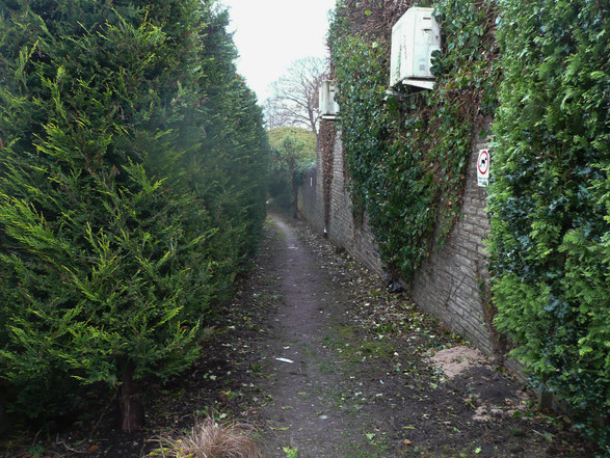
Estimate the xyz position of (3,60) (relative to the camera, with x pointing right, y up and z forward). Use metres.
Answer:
(-2.12, 1.18, 2.88)

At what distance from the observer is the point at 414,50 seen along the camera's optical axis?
5451 millimetres

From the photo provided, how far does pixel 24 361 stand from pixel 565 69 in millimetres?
4004

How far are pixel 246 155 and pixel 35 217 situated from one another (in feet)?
25.1

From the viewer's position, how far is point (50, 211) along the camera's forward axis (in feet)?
9.89

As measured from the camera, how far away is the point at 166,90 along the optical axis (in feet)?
11.1

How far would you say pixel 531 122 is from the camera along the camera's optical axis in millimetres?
2820

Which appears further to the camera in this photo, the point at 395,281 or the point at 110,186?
the point at 395,281

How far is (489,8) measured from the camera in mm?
4348

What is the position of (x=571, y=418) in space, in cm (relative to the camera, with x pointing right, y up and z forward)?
(201, -143, 303)

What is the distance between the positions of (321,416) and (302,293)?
455 cm

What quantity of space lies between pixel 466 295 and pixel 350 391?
6.29 ft

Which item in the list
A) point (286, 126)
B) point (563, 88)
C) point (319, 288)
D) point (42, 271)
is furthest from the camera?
point (286, 126)

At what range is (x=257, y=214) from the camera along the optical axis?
12.4 meters

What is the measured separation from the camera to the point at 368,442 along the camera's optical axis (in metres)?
3.16

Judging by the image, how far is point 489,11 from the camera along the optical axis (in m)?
4.35

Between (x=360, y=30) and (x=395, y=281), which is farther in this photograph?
(x=360, y=30)

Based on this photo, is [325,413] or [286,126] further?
[286,126]

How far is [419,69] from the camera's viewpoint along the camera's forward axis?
5.53m

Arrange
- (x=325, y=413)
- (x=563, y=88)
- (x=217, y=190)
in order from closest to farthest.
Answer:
(x=563, y=88), (x=325, y=413), (x=217, y=190)

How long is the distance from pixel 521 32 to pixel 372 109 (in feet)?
16.8

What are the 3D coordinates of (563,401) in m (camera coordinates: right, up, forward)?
(2.01, -1.34, 3.12)

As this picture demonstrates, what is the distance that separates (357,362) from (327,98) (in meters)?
8.81
